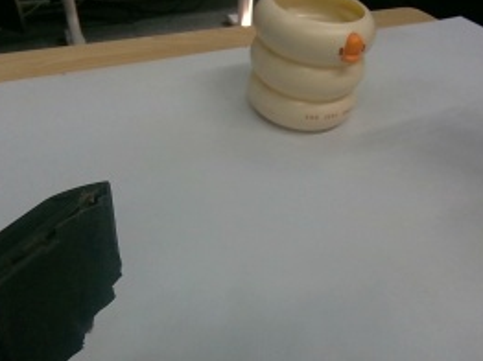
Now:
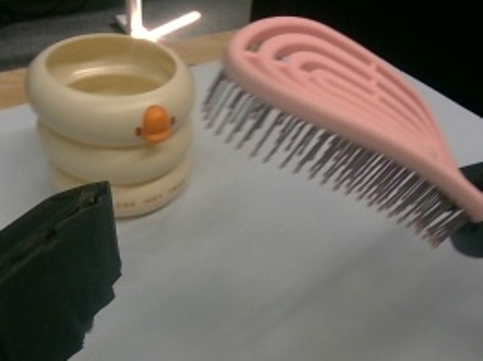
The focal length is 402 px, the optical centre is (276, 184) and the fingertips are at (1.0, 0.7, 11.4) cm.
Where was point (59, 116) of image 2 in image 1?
[281, 35]
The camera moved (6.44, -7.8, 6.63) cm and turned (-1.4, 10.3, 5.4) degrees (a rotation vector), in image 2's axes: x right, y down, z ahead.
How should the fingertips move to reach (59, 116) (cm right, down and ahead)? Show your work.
Same point in image 1: (281, 35)
Lens distortion: small
With the camera's turn undone = (281, 35) rotated by (1.4, -10.3, -5.4) degrees = (193, 25)
Parallax in x = 193 - 59 = 134 px
Pixels from centre = 193 - 276 = -83 px
Depth = (focal length * move right - pixels from centre * move ahead) / parallax = (402 * 6.44 - (-83) * 6.63) / 134 = (2588.88 - (-550.29)) / 134 = 3139.17 / 134 = 23.4 cm
Right of the camera = (x - centre x) * depth / focal length = (59 - 276) * 23.4 / 402 = -12.6 cm
Down from the camera = (y - centre y) * depth / focal length = (116 - 184) * 23.4 / 402 = -4.0 cm
From the fingertips = (right, down, depth) - fingertips = (-12.6, -4.0, 23.4) - (1.0, 0.7, 11.4) = (-13.6, -4.7, 12.0) cm
Between the fingers? no
